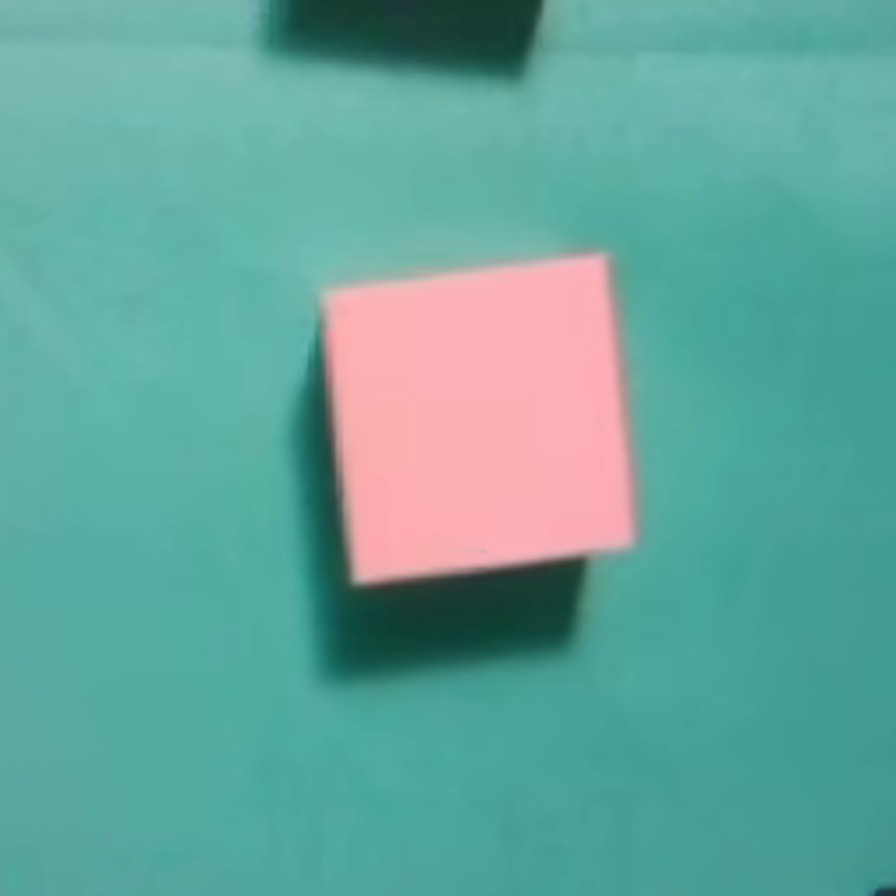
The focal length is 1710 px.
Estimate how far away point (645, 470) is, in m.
0.205
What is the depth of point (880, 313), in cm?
20.4
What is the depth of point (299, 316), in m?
0.199
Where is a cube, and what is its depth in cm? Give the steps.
Location: (474, 379)
Endpoints: (462, 273), (497, 565)
Span in the image = √((497 − 462)² + (565 − 273)²) = 294 px
Actual span ≈ 3.0 cm
Distance = focal length × actual span / span in the image = 1710 × 3.0 / 294 = 17.4 cm
